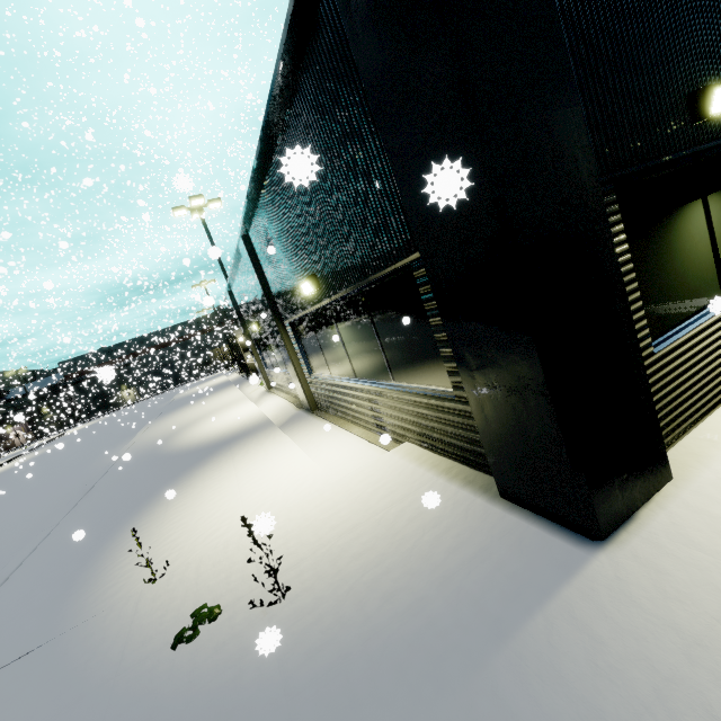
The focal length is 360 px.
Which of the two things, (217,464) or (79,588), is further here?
(217,464)

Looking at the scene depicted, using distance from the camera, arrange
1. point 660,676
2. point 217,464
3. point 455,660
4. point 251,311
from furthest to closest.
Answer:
point 251,311, point 217,464, point 455,660, point 660,676

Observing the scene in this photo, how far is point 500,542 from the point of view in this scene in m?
2.88

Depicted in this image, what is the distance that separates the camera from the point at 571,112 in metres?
2.44

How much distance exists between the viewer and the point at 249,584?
11.5ft

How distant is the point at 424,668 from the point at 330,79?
4934 millimetres

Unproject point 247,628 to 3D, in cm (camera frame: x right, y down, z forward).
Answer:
(-93, 220, 297)

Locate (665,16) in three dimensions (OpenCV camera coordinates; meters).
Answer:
(2.71, -3.06, 3.21)

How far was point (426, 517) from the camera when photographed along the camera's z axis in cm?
352

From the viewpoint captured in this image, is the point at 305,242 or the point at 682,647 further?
the point at 305,242

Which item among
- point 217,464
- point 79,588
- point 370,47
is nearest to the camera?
point 370,47

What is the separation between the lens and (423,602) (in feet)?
8.57

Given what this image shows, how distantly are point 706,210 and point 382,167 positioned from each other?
332cm

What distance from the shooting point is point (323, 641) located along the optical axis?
8.50 ft

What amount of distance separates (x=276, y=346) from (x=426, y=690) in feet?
38.0

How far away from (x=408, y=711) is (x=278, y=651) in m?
1.11

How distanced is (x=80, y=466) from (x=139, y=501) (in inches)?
482

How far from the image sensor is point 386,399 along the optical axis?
216 inches

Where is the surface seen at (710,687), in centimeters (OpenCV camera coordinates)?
(158, 148, 163)

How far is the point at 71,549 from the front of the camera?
20.2 ft

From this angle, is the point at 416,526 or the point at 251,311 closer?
the point at 416,526

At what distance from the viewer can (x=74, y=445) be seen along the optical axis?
2727 centimetres

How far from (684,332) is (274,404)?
11.9 meters
